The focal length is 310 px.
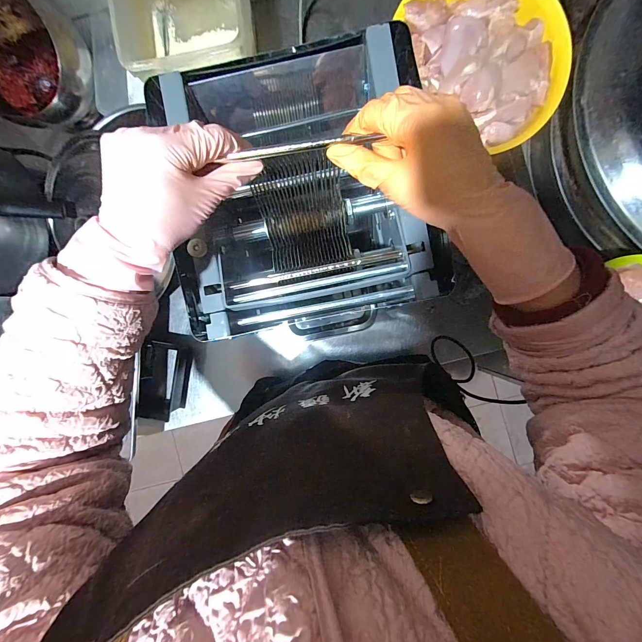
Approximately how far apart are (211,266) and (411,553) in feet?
0.96

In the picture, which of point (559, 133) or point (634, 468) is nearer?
point (634, 468)

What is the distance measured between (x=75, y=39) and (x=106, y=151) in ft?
1.78

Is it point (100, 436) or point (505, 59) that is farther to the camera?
point (505, 59)

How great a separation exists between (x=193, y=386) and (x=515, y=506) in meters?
0.61

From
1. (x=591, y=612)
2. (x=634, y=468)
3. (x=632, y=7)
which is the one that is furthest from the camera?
(x=632, y=7)

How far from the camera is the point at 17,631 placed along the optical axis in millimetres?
170

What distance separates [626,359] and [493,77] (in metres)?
0.47

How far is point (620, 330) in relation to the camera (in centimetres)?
22.4

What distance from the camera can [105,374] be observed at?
0.24 meters

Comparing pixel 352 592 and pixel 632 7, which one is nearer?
pixel 352 592

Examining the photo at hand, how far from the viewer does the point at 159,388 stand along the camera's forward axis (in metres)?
0.65

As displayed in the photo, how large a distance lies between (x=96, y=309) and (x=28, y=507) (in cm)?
14.2

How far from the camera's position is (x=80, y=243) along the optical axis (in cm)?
22.5

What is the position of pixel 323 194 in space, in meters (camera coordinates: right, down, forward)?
(0.003, -0.149, 0.359)

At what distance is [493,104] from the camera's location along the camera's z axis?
1.564 feet

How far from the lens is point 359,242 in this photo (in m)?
0.61

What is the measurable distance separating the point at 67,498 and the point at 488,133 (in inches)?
27.44

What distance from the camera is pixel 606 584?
120 mm

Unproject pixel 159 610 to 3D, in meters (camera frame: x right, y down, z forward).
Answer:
(-0.077, 0.138, 0.148)

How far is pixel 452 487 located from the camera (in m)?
0.17

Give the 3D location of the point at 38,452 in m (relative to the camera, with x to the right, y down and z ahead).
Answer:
(-0.213, 0.099, 0.235)

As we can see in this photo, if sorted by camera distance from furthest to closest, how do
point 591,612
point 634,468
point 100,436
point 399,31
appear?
point 399,31, point 100,436, point 634,468, point 591,612
